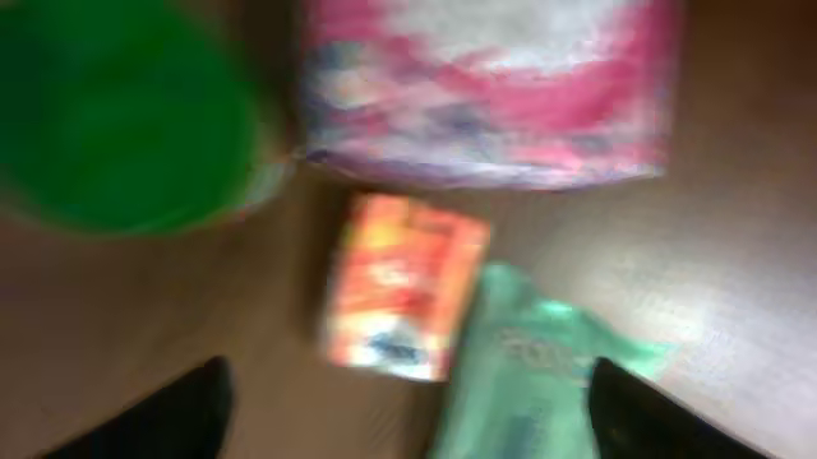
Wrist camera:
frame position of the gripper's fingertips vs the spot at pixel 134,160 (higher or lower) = lower
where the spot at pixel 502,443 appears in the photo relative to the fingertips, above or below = below
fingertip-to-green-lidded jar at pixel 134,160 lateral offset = 0.071 metres to the left
